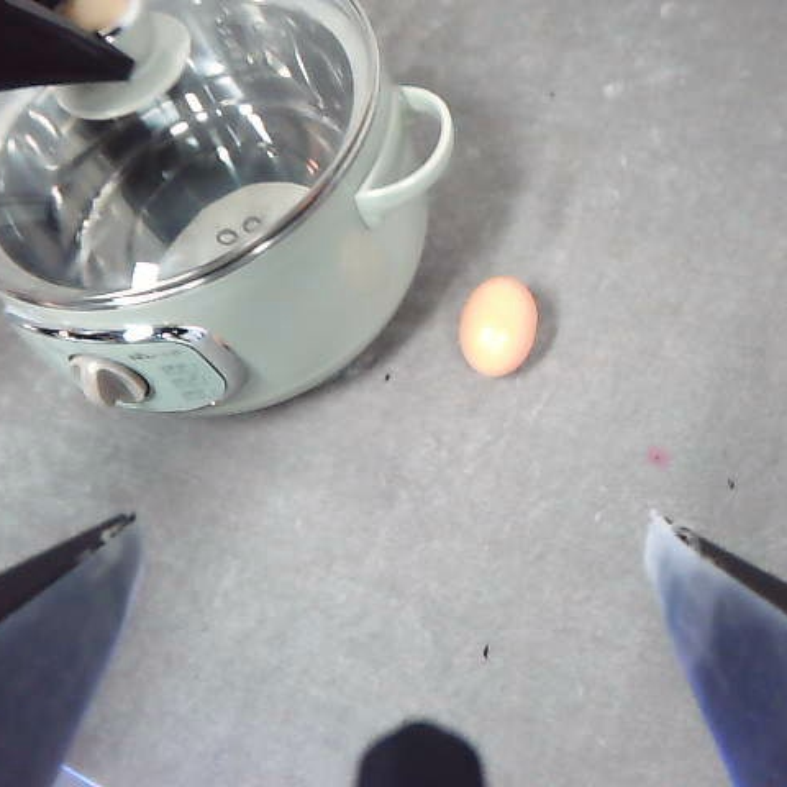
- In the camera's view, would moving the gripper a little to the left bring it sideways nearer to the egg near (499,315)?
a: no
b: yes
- a
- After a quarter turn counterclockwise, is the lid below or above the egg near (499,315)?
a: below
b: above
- a
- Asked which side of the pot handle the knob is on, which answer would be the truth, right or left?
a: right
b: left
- b
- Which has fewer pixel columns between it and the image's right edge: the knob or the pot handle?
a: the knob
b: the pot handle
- b
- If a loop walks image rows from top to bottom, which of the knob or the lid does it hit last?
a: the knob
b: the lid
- a
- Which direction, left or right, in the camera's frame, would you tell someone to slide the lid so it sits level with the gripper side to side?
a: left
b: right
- b
